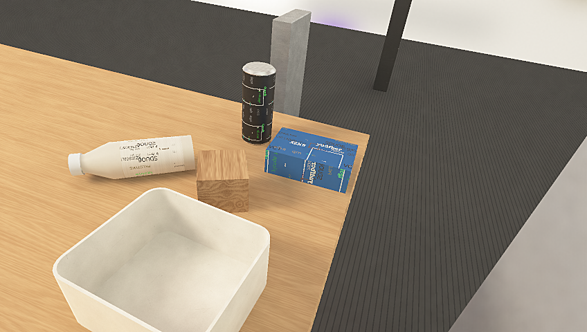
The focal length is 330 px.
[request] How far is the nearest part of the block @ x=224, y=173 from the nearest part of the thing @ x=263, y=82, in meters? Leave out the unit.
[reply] 0.10
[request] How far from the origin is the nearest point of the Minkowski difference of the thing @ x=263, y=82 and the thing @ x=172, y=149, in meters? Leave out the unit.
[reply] 0.10
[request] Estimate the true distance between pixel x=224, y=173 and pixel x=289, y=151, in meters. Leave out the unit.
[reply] 0.12
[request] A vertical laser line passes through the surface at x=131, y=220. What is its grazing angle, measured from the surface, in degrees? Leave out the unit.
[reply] 0
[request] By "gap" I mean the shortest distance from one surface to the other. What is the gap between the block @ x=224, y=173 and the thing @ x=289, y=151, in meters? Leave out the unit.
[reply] 0.04
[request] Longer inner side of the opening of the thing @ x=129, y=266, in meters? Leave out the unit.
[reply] 0.14
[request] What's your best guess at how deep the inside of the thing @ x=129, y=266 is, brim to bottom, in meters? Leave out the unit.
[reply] 0.07
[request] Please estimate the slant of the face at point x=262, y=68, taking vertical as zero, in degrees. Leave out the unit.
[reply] 90
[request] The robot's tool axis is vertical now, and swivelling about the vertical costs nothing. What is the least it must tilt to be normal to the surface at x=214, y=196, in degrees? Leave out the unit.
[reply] 90
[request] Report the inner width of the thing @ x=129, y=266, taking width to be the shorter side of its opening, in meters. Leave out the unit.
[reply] 0.13
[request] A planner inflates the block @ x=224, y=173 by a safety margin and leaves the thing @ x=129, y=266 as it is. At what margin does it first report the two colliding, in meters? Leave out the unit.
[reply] 0.04
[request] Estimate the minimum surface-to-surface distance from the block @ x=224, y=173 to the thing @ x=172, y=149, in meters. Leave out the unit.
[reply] 0.02
